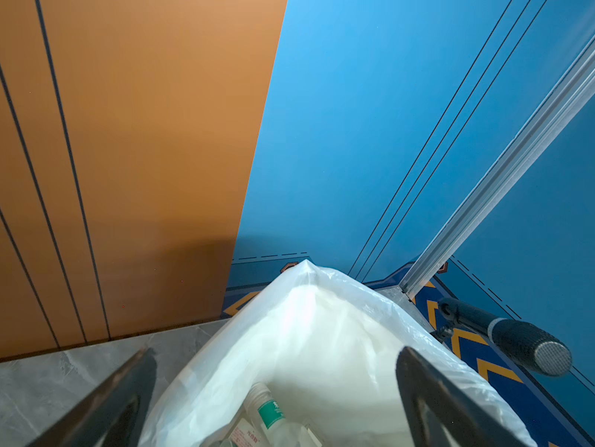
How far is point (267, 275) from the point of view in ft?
1.705

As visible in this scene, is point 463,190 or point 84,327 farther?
point 463,190

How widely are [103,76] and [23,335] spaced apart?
0.399 meters

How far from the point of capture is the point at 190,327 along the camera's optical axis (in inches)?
19.10

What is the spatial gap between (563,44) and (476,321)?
463 millimetres

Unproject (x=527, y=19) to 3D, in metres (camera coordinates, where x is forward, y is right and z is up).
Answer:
(0.396, 0.337, 0.282)

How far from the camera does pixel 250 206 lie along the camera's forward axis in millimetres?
389

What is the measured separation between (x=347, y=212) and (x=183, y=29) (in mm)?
378

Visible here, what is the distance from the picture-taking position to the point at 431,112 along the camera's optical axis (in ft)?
1.412

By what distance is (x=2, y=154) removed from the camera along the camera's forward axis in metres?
0.217

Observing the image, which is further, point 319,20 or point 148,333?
point 148,333

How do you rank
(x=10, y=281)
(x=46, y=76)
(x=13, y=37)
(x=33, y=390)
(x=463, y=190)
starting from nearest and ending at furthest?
(x=13, y=37), (x=46, y=76), (x=10, y=281), (x=33, y=390), (x=463, y=190)

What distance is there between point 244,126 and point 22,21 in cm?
20.1

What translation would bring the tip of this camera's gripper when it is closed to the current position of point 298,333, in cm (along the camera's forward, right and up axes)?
(22.4, 0.8, -8.0)

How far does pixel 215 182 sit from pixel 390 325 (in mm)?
266

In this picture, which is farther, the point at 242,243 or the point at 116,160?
the point at 242,243

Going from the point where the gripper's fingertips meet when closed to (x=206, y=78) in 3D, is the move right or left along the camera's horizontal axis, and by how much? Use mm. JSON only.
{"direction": "left", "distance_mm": 89}

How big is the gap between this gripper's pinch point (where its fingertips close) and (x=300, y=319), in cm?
22.1

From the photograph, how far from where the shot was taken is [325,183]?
1.405 feet

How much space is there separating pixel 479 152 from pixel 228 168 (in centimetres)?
52.9

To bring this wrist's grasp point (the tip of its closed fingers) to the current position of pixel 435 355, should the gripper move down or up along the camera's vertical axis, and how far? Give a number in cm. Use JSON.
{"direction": "down", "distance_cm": 7.0}

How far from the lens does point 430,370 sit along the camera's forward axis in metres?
0.085

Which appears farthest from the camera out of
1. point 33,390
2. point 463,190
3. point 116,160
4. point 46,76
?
point 463,190

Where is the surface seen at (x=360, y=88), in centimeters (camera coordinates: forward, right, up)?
(34.6, 8.4, 17.2)

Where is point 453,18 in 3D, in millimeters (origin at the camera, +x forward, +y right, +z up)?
(341, 201, 251)

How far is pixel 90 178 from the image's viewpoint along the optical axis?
264mm

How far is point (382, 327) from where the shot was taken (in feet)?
0.904
